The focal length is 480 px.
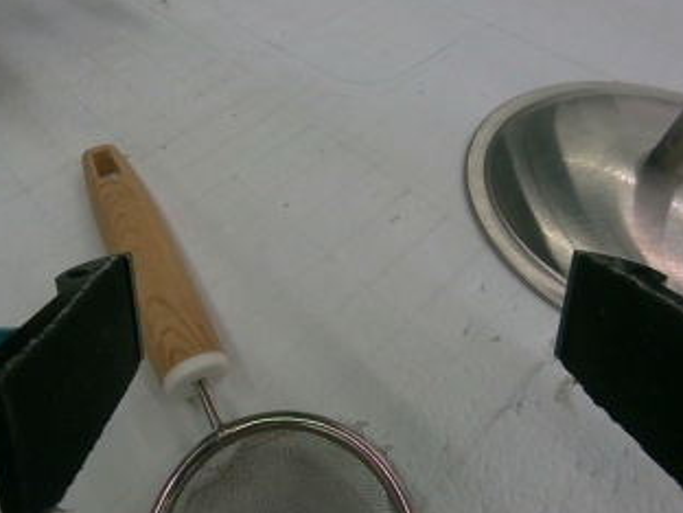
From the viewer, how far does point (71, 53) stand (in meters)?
0.258

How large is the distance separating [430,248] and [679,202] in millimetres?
95

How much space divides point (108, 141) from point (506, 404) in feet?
0.660

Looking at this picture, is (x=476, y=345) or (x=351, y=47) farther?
(x=351, y=47)

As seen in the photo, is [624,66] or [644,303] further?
[624,66]

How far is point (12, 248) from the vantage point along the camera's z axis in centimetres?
17.9

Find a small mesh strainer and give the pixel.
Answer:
[272,470]

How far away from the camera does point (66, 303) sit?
0.216 ft

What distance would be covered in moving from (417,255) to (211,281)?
78 mm

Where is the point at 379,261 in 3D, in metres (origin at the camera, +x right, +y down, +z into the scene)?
(0.014, 0.002, 0.181)

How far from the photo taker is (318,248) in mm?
184

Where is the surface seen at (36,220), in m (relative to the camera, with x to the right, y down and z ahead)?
(-0.128, -0.015, 0.188)

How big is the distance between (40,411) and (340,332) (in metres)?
0.112

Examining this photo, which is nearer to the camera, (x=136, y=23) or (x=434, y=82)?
(x=434, y=82)

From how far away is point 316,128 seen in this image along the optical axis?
0.740 ft

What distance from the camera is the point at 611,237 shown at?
183 mm

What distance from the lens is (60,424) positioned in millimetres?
62

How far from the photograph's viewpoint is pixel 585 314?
0.302 feet
